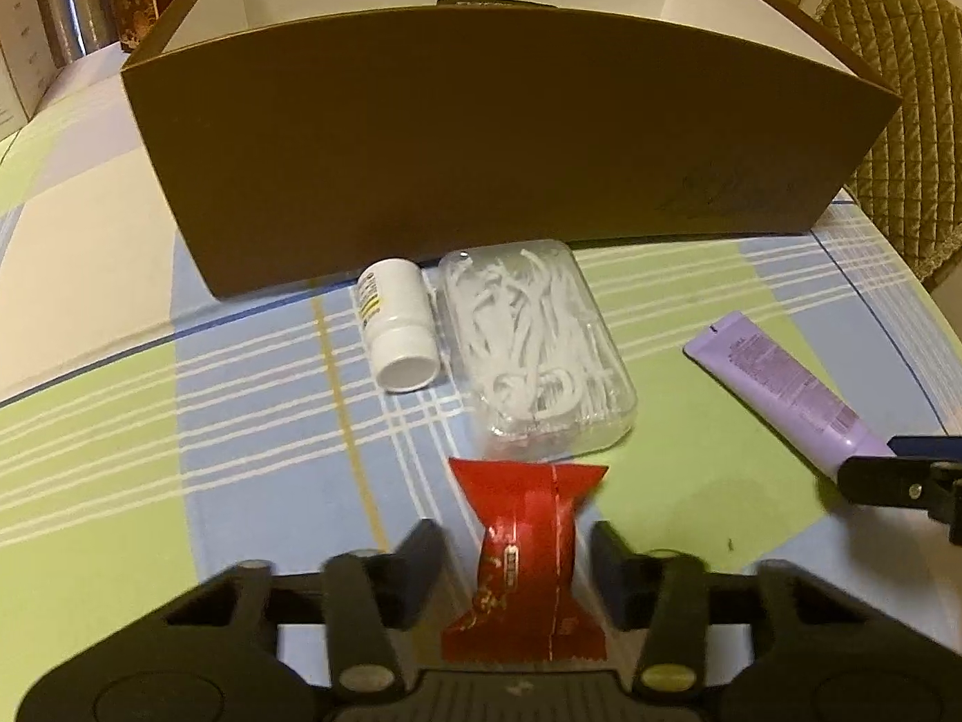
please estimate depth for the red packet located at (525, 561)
Depth: 13.9 cm.
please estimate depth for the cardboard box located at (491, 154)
Depth: 17.6 cm.
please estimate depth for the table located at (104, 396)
Depth: 17.3 cm.
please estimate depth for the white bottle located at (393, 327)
Depth: 18.1 cm.
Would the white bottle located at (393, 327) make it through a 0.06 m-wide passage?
Yes.
